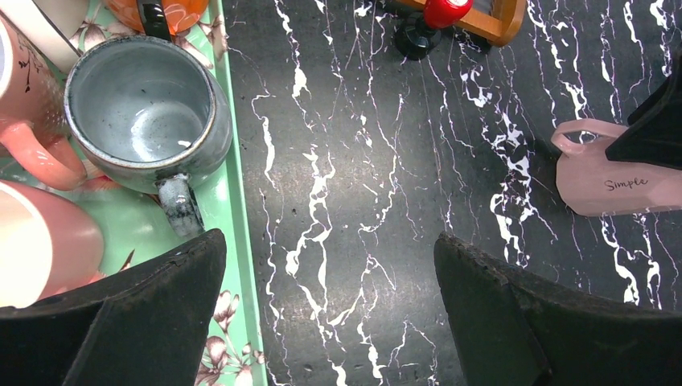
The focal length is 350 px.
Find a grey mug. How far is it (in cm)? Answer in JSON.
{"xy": [149, 120], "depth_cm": 26.8}
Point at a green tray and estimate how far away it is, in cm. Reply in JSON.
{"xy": [126, 212], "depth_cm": 26.8}
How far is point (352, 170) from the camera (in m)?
0.321
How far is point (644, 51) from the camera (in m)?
0.428
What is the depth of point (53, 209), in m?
0.186
